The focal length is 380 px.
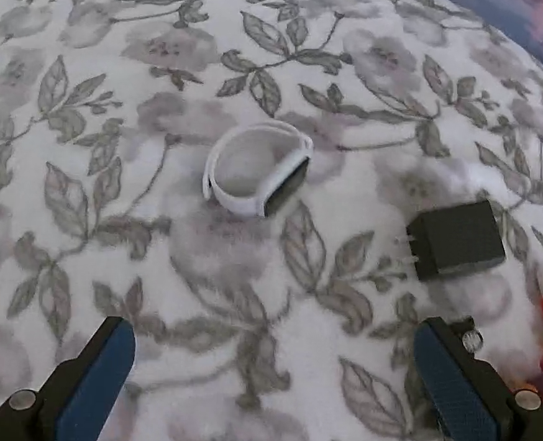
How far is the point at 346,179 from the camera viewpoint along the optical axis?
229mm

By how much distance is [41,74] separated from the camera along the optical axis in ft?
0.789

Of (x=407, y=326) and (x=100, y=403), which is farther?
(x=407, y=326)

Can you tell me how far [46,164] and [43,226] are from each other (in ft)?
0.143

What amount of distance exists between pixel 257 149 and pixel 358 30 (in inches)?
6.34

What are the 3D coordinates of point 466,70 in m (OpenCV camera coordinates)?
(0.175, -0.134, 0.292)

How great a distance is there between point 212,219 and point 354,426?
0.141m

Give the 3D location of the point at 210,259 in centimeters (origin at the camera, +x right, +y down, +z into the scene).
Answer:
(-3.3, 2.1, 20.7)

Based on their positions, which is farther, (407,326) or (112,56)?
(112,56)

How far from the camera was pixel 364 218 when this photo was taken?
227 mm

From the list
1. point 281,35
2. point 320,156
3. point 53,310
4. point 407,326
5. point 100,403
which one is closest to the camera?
point 100,403

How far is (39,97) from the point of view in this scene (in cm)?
23.3

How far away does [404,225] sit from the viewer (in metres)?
0.229

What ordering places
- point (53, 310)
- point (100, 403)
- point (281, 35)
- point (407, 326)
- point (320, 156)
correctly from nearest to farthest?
1. point (100, 403)
2. point (53, 310)
3. point (407, 326)
4. point (320, 156)
5. point (281, 35)

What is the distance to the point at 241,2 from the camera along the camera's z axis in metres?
0.289

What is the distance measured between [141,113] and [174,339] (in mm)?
145

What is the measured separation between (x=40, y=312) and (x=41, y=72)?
0.602 ft

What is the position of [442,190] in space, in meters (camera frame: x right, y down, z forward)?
(0.116, -0.020, 0.241)

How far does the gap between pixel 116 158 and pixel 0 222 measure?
88 mm

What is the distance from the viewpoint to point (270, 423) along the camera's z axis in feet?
0.588

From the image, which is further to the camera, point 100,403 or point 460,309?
point 460,309

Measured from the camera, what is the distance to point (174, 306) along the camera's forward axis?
0.196m

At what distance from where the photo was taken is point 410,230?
22.2 centimetres
